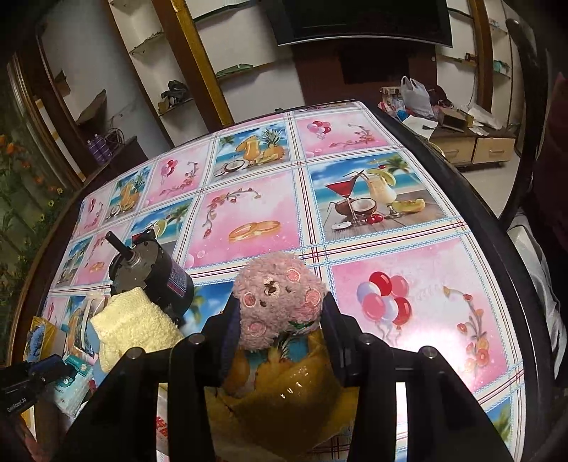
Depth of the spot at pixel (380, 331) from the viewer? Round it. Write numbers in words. five inches
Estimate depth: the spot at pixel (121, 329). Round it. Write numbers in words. four inches
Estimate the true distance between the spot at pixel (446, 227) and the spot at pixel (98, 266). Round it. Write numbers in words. eighteen inches
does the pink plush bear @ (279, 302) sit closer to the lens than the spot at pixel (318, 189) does yes
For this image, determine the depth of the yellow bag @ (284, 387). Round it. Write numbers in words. four inches
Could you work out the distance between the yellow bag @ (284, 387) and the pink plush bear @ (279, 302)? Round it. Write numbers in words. two inches
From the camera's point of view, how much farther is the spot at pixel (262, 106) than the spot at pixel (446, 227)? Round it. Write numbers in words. forty-two inches
